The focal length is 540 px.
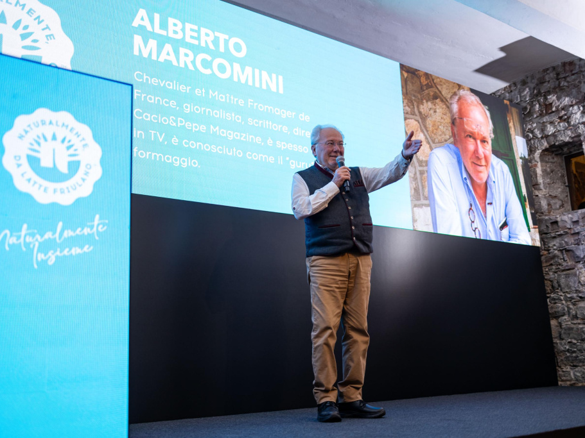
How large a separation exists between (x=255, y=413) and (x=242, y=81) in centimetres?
186

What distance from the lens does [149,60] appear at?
2.85 m

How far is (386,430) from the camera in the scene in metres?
1.98

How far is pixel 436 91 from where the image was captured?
4.41 meters

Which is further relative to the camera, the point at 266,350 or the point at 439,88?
the point at 439,88

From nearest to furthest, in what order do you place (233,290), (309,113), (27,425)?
(27,425), (233,290), (309,113)

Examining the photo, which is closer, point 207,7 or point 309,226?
point 309,226

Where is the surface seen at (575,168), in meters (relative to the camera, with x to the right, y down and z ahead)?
(2.52, -0.45, 4.86)

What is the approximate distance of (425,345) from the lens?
3.62 metres

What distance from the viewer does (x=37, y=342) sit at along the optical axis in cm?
130

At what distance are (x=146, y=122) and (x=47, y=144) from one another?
4.59 ft

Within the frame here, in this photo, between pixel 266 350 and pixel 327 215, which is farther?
pixel 266 350

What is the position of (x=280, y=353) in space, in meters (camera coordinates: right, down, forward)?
(-0.06, 0.74, 2.95)

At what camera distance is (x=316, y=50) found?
3.62 metres

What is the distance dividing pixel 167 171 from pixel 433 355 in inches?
84.8

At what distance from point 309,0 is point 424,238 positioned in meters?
1.86

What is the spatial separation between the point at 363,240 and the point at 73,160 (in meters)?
1.35

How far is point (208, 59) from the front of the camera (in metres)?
3.06

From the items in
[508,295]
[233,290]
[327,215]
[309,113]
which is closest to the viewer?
[327,215]

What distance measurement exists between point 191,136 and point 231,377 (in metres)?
1.29

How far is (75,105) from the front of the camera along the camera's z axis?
4.82ft

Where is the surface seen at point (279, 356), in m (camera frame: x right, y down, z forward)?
(-0.07, 0.75, 2.94)

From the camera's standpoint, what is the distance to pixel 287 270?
122 inches
